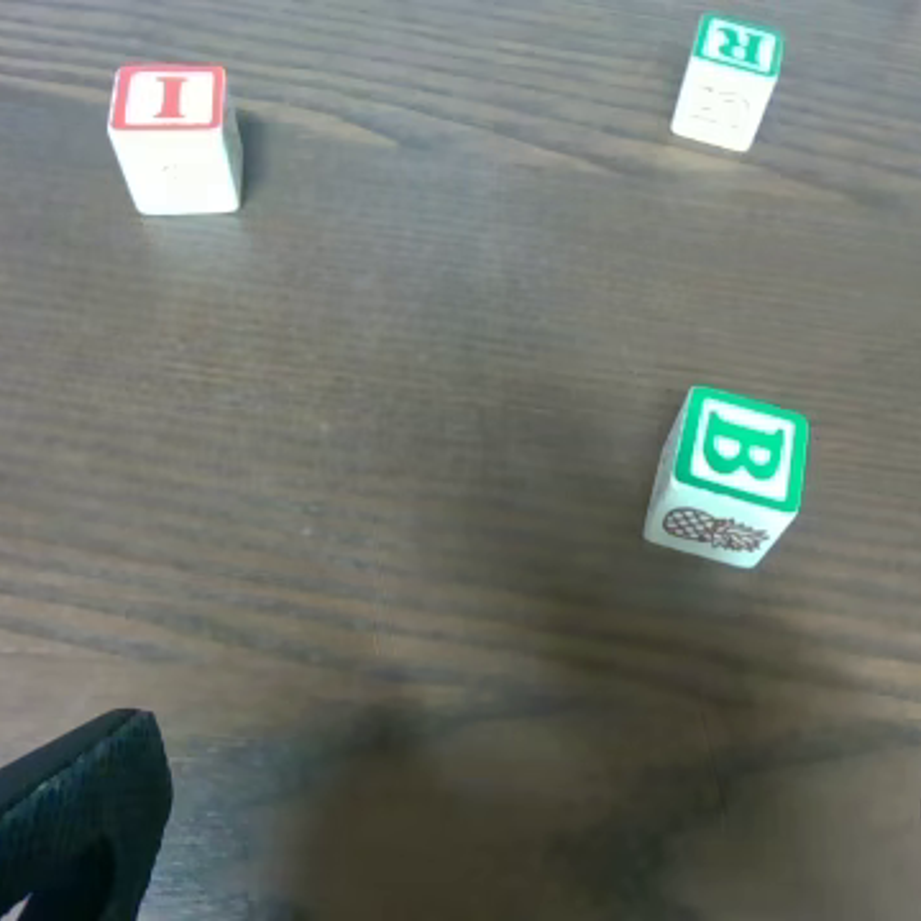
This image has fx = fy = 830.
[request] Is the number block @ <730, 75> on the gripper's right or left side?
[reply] right
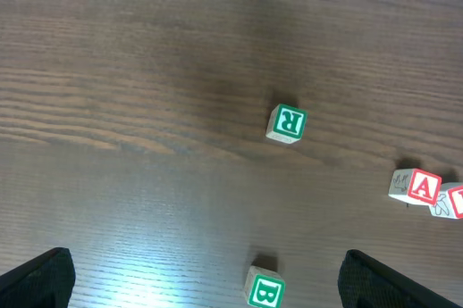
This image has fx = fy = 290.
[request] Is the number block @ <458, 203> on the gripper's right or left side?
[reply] right
